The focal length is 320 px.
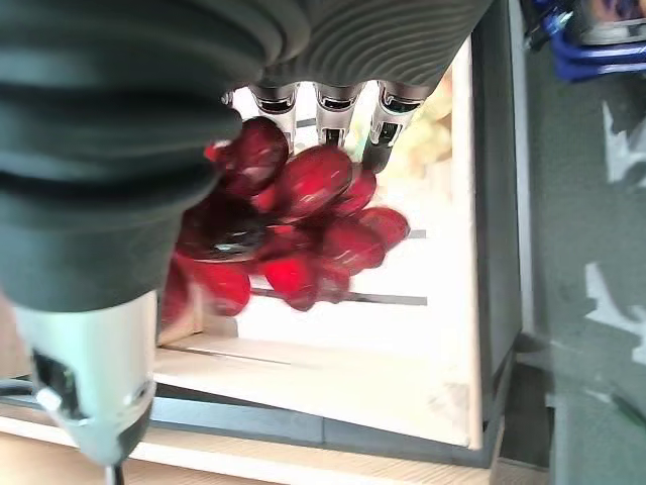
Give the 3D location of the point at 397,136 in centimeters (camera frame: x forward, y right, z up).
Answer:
(14.3, 3.9, 5.5)

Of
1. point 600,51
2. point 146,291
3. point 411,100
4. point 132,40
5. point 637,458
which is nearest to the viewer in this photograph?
point 132,40

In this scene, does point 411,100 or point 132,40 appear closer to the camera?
point 132,40

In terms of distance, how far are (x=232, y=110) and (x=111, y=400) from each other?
66 mm

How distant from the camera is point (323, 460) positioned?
260 mm

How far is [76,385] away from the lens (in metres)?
0.07

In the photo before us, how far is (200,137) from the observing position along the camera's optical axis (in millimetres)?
56

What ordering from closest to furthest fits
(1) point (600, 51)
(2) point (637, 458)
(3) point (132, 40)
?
(3) point (132, 40) → (1) point (600, 51) → (2) point (637, 458)

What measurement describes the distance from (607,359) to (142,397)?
2.215ft

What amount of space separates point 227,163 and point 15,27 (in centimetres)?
7.2

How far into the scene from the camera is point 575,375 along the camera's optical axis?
21.00 inches

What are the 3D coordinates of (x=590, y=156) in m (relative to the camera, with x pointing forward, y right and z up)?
(0.519, 0.458, 0.168)

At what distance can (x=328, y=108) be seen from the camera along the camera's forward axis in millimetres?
124

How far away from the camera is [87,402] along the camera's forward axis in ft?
0.22

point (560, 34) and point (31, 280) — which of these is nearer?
point (31, 280)

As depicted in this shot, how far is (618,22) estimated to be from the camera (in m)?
0.21

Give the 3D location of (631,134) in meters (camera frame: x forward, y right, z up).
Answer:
(0.478, 0.488, 0.189)

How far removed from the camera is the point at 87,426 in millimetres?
71

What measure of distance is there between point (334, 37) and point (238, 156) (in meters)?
0.05

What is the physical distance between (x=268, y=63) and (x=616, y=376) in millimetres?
683

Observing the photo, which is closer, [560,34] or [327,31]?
[327,31]

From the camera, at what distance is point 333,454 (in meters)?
0.26
